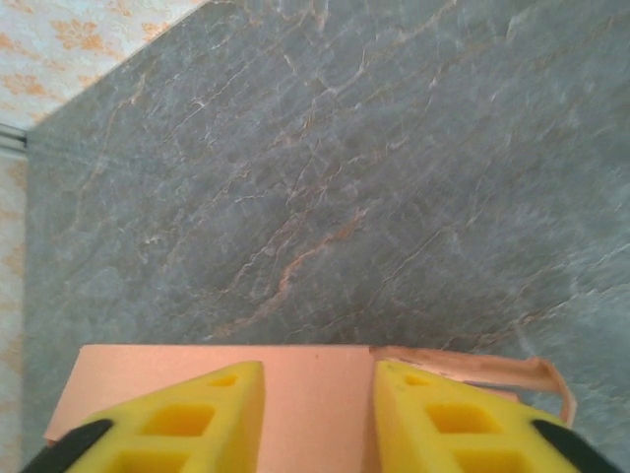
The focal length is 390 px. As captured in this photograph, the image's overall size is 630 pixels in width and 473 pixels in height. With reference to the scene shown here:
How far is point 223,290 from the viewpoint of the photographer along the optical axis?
0.32 metres

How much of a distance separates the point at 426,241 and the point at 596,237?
0.09 m

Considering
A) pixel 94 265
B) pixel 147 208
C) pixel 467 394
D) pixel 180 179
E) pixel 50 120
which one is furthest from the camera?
pixel 50 120

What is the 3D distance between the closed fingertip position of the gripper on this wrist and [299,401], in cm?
1.9

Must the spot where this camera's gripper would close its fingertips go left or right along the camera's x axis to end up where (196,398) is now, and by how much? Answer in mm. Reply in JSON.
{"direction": "left", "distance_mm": 23}

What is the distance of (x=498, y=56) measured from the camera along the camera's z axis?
0.725 ft

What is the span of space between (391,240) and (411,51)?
0.408 ft

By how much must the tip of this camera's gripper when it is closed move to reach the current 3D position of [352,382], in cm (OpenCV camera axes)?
(0.9, 0.5, 0.9)

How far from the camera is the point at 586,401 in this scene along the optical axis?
185mm

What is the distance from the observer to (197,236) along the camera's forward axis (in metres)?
0.34

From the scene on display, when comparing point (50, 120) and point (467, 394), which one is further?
point (50, 120)

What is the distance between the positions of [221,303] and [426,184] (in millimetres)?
191

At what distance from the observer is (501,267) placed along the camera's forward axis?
8.27 inches

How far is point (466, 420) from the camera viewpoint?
73mm

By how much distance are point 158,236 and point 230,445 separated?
13.48 inches

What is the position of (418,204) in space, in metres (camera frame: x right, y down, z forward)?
(0.062, -0.018, 0.239)

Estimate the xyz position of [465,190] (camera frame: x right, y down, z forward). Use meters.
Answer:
(0.085, -0.025, 0.224)

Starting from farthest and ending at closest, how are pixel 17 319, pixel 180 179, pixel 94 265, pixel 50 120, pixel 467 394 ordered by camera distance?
1. pixel 17 319
2. pixel 50 120
3. pixel 94 265
4. pixel 180 179
5. pixel 467 394

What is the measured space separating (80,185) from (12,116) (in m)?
0.22

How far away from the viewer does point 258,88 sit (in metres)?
0.32

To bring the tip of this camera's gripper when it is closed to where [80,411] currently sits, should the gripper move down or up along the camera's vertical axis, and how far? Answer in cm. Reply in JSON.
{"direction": "down", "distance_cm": 3.8}

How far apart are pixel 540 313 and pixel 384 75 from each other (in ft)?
0.58

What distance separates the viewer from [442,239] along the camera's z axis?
22.9cm

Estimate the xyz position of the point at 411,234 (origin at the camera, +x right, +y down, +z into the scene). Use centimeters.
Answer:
(5.8, 0.0, 23.9)

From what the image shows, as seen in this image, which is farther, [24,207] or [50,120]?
[24,207]

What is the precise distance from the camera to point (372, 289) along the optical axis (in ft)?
0.82
